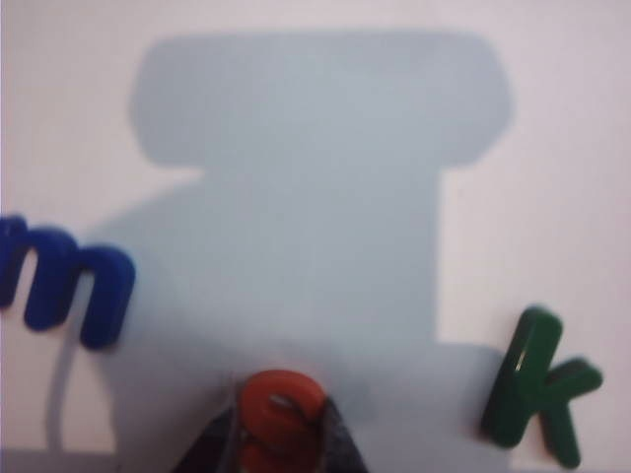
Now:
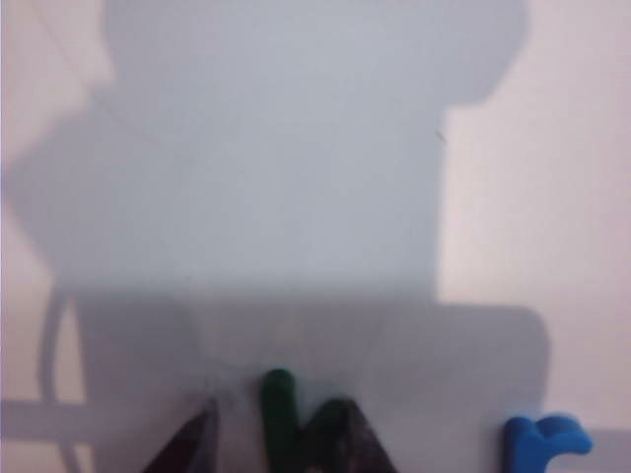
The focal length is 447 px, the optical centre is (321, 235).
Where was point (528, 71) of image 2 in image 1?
out of view
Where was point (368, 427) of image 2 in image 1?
on the gripper
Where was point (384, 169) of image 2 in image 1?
out of view
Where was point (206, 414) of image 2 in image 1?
on the gripper
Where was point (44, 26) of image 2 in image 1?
out of view
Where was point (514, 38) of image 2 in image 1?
out of view
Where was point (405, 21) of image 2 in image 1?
out of view
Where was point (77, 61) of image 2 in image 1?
out of view
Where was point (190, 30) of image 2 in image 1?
out of view
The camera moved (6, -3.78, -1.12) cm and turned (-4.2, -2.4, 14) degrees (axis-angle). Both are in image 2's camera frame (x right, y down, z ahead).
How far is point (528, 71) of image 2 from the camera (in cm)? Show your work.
In image 1: out of view, so can't triangulate
Estimated depth ≈ 8.9 cm
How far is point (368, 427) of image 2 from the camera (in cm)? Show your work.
In image 1: it moves with the camera, so can't triangulate
Estimated depth ≈ 8.7 cm
